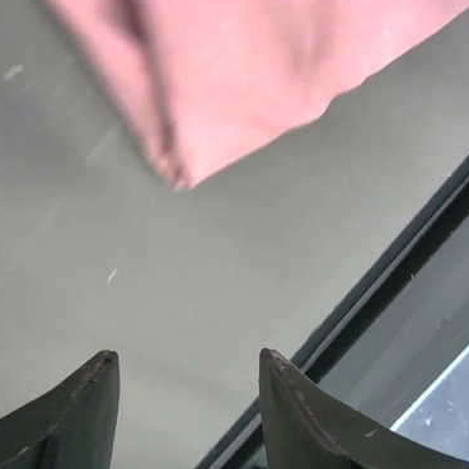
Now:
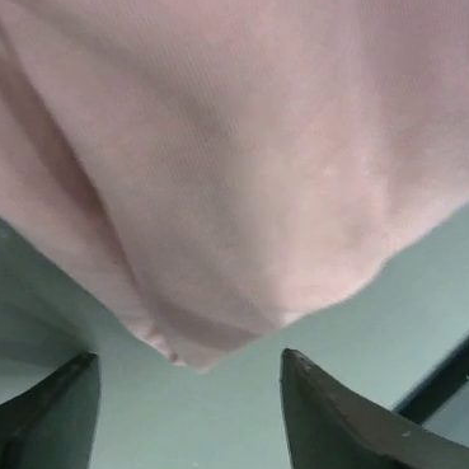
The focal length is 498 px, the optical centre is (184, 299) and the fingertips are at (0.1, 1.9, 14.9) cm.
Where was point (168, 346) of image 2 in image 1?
[172, 167]
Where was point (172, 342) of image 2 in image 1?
[175, 162]
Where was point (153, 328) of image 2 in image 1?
[163, 146]
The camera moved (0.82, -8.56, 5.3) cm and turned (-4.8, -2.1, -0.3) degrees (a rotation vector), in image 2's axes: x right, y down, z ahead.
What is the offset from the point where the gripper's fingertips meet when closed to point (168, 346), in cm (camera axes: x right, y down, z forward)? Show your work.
Same point in image 1: (172, 167)
Lens distortion: small
Corrected for the turn = (172, 167) rotated by (4.8, 2.1, 0.3) degrees = (191, 121)
Disparity in y = 121 - 346 = -225 px
Pixels from centre = 121 - 299 = -178 px
Depth = (focal length * move down - pixels from centre * move ahead) / disparity = (498 * (-8.56) - (-178) * 5.3) / (-225) = (-4262.88 - (-943.4)) / (-225) = -3319.48 / (-225) = 14.8 cm
Right of the camera = (x - centre x) * depth / focal length = (168 - 184) * 14.8 / 498 = -0.5 cm
Down from the camera = (y - centre y) * depth / focal length = (346 - 299) * 14.8 / 498 = 1.4 cm
Offset = (right, down, depth) - fingertips = (-0.5, 1.4, 14.8) - (0.1, 1.9, 14.9) = (-0.6, -0.5, -0.1) cm
Between the fingers? yes
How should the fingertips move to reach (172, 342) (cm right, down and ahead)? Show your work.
Same point in image 1: (175, 162)
Lens distortion: small
Corrected for the turn = (175, 162) rotated by (4.8, 2.1, 0.3) degrees = (194, 116)
Disparity in y = 116 - 342 = -226 px
Pixels from centre = 116 - 299 = -183 px
Depth = (focal length * move down - pixels from centre * move ahead) / disparity = (498 * (-8.56) - (-183) * 5.3) / (-226) = (-4262.88 - (-969.9)) / (-226) = -3292.98 / (-226) = 14.6 cm
Right of the camera = (x - centre x) * depth / focal length = (172 - 184) * 14.6 / 498 = -0.4 cm
Down from the camera = (y - centre y) * depth / focal length = (342 - 299) * 14.6 / 498 = 1.3 cm
Offset = (right, down, depth) - fingertips = (-0.4, 1.3, 14.6) - (0.1, 1.9, 14.9) = (-0.5, -0.6, -0.3) cm
Between the fingers? yes
